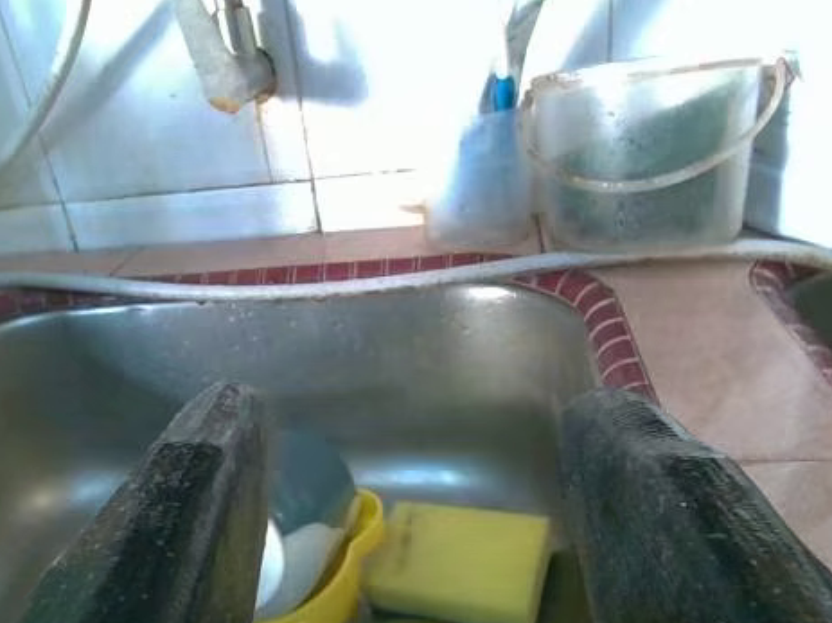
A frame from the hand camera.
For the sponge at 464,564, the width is 8.9 cm.
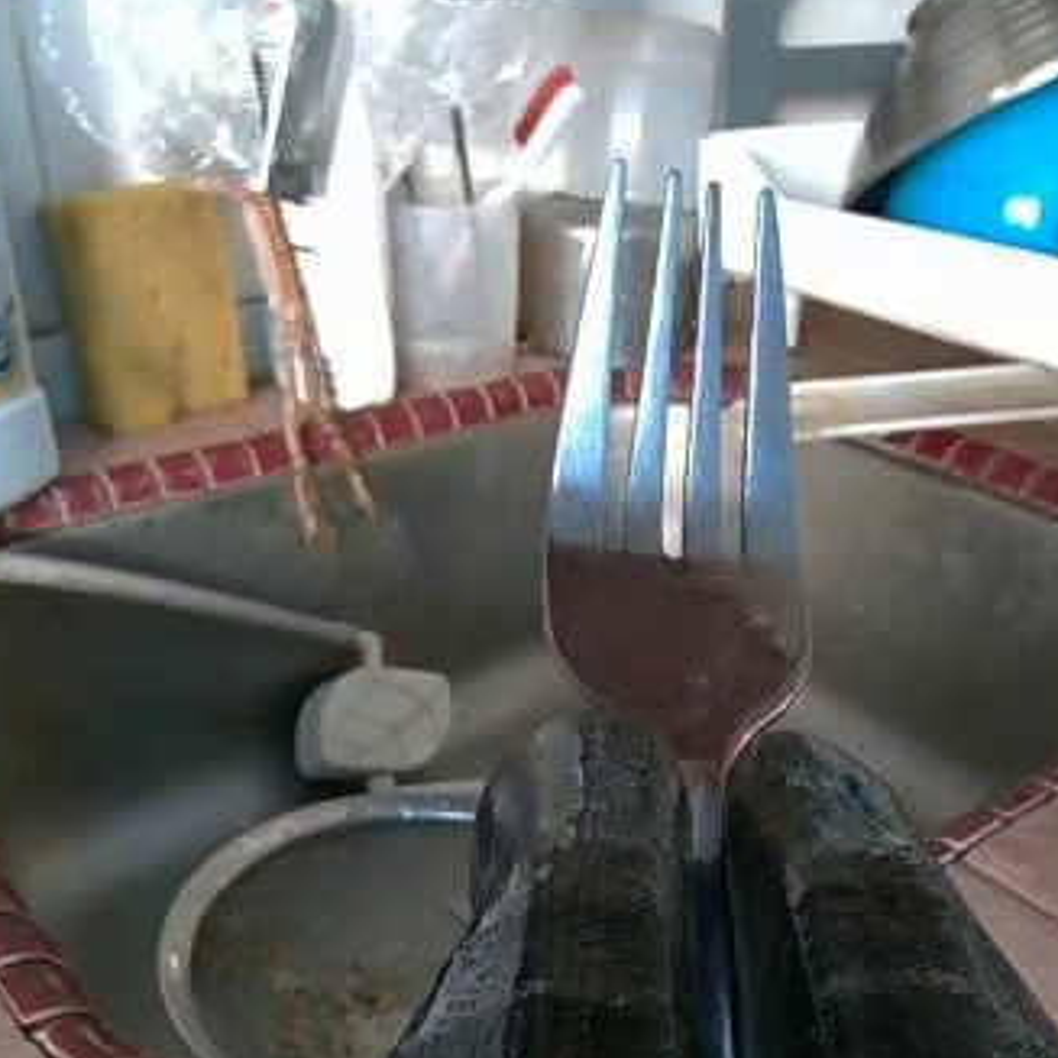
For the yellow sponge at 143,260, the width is 6.4 cm.
